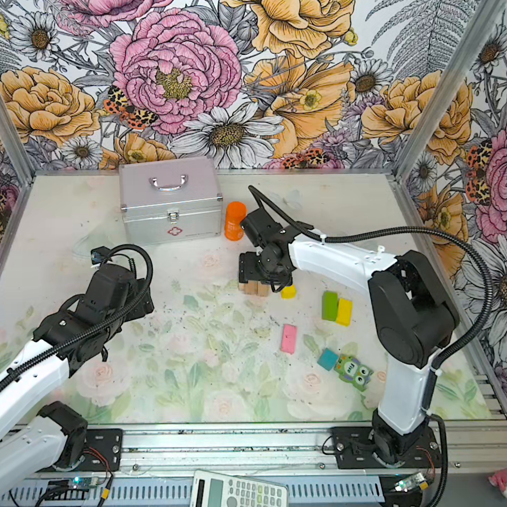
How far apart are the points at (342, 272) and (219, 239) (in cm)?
51.7
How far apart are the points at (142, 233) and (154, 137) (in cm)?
31.9
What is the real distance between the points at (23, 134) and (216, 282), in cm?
72.0
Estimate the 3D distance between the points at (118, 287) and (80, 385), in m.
0.35
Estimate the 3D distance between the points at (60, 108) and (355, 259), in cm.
88.5
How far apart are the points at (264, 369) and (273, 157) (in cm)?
65.3
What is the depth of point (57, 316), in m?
0.58
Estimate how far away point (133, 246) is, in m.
0.69
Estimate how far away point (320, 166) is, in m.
1.28
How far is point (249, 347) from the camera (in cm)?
88.8
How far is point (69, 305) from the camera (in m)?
0.63
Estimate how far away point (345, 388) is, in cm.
83.7
